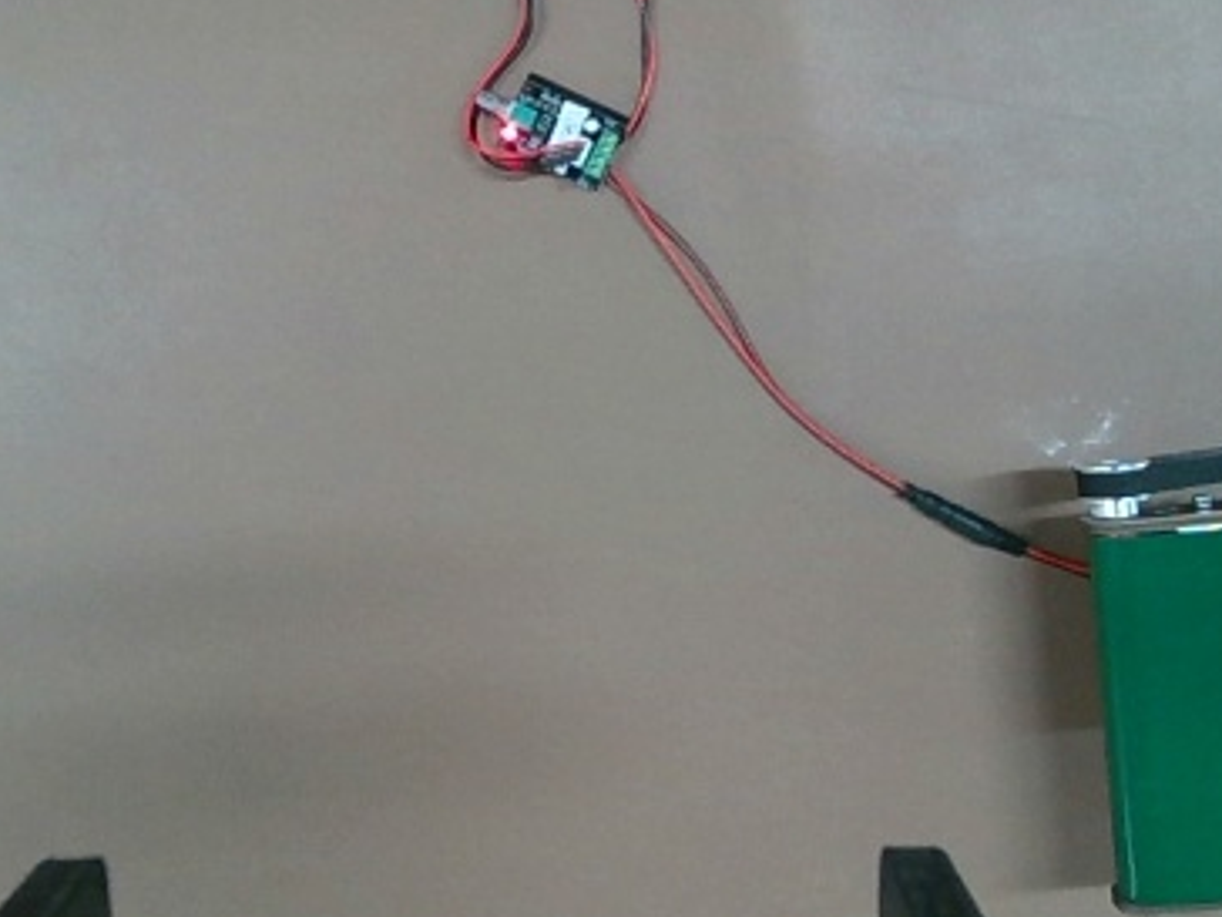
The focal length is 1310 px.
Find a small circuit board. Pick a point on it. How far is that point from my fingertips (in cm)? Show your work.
Where the fingertips would meet: pixel (502, 883), depth ≈ 16.4 cm
Small circuit board: pixel (562, 125), depth ≈ 56.5 cm
Ahead = object depth - fingertip depth = 56.5 - 16.4 = 40.1 cm
Right of the fingertips ≈ 0.1 cm
Down from the fingertips ≈ -17.7 cm
Distance = sqrt(ahead^2 + right^2 + down^2) = sqrt(40.1^2 + 0.1^2 + (-17.7)^2) = 43.8 cm
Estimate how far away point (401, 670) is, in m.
0.59
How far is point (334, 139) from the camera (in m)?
0.58
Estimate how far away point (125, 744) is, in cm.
60.5
